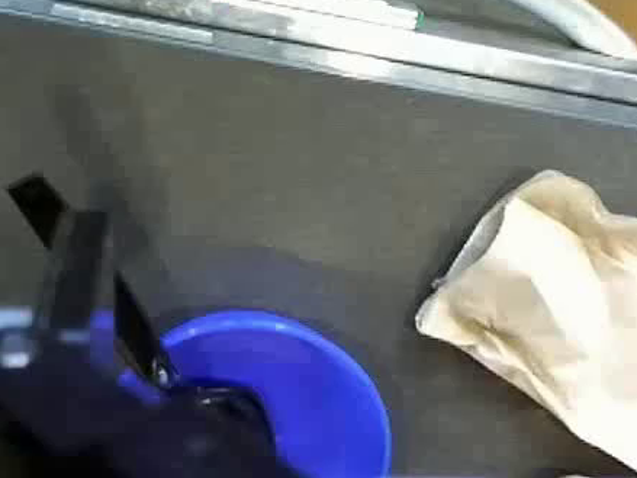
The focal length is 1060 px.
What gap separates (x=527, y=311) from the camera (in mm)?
533

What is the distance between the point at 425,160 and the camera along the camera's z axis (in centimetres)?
51.1

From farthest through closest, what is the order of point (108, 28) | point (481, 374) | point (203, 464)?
point (481, 374), point (108, 28), point (203, 464)

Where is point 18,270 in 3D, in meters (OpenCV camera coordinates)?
(-0.147, 0.016, 0.513)

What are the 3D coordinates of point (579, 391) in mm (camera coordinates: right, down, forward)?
(128, 75, 557)

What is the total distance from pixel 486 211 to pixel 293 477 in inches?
17.40

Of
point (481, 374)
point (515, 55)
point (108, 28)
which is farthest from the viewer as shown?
point (481, 374)

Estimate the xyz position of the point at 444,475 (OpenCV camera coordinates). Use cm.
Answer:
(6.4, 12.3, 58.2)

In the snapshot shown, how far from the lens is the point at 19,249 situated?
0.509 metres

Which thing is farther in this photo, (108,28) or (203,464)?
(108,28)

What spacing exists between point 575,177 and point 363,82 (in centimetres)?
11.5

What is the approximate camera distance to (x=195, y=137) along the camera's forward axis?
19.50 inches

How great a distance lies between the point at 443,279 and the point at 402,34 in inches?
4.84

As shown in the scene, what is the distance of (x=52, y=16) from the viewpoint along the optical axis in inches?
18.40

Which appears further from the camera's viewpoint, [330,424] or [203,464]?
[330,424]

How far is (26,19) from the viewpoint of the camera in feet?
1.527

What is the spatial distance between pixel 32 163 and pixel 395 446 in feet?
0.781

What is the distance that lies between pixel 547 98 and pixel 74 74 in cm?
22.3

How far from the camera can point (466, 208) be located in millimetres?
523

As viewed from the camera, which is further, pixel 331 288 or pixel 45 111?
pixel 331 288

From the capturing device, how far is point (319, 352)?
52.3cm

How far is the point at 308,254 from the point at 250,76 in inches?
3.72

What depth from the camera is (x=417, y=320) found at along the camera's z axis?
0.542m
